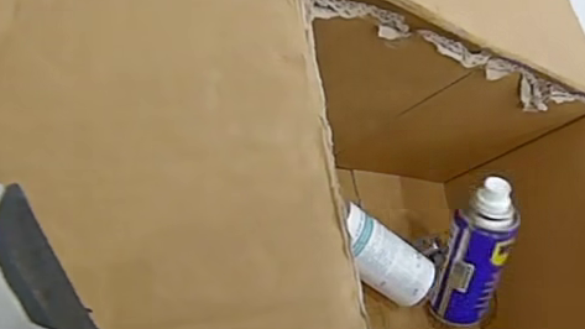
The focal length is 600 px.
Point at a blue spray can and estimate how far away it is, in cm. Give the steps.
Location: (478, 264)
Edges: (448, 243), (506, 260)
Size in pixels = √((506 − 448)² + (260 − 243)²) = 60 px
Real size ≈ 4.2 cm
Depth = focal length × real size / size in pixels = 600 × 4.2 / 60 = 42.0 cm
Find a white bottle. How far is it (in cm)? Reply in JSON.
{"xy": [390, 259], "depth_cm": 39.2}
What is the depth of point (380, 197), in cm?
46.4
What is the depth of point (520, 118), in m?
0.419
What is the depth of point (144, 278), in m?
0.163
